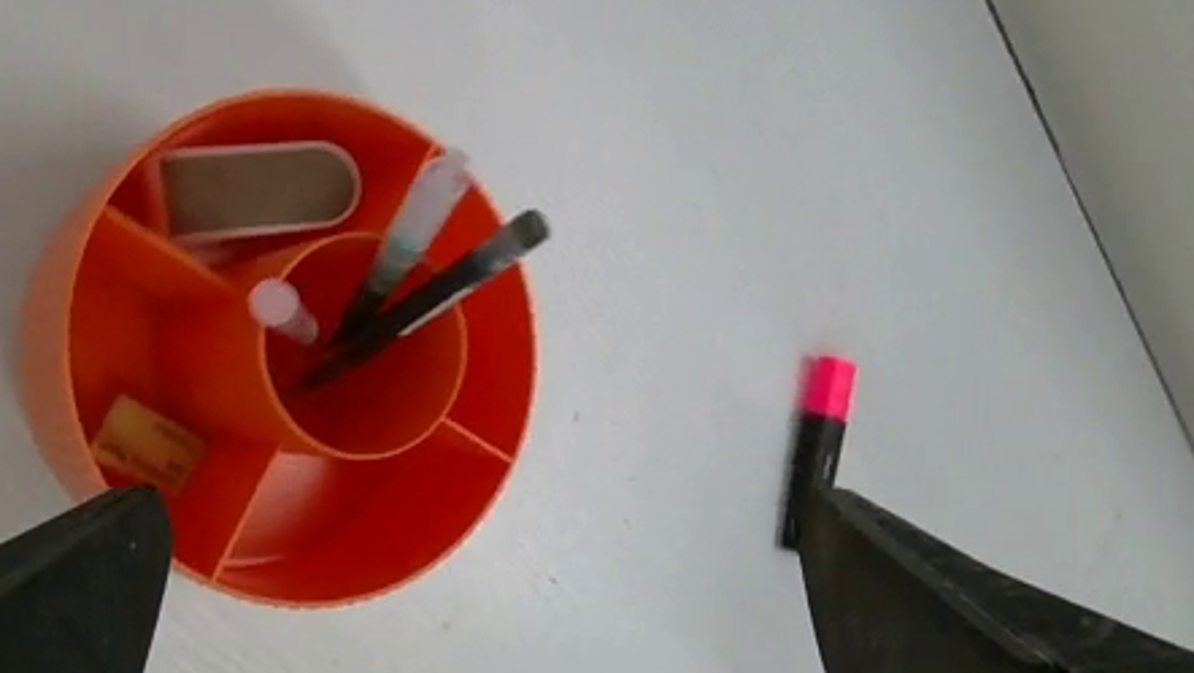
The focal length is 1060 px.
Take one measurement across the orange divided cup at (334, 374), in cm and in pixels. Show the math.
Real span ≈ 14.7 cm
Edges: (87, 198), (497, 490)
Span in pixels = √((497 − 87)² + (490 − 198)²) = 503 px
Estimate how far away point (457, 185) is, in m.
0.25
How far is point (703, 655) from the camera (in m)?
0.52
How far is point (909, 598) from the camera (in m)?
0.11
